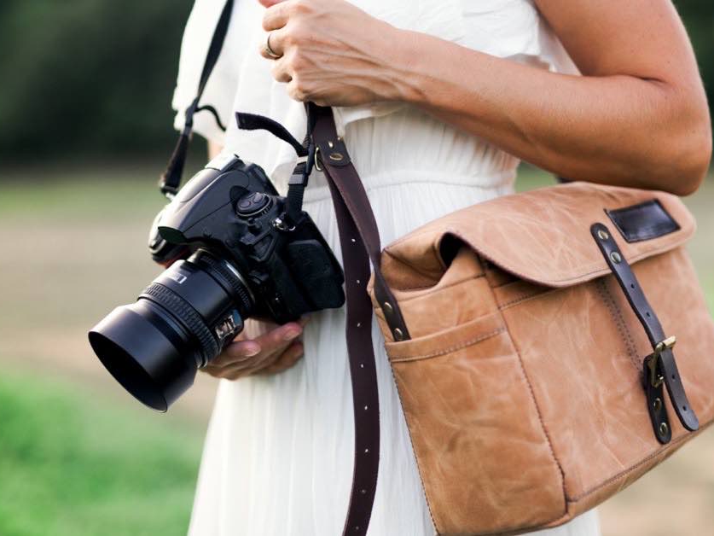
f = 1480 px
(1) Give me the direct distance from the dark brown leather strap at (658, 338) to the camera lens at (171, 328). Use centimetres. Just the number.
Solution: 31.8
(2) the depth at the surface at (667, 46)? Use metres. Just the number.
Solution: 0.997
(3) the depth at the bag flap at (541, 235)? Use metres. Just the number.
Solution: 0.956
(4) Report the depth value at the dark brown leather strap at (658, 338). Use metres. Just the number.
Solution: 0.978
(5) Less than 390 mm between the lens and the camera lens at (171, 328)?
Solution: no
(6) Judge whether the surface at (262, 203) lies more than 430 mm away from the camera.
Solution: yes
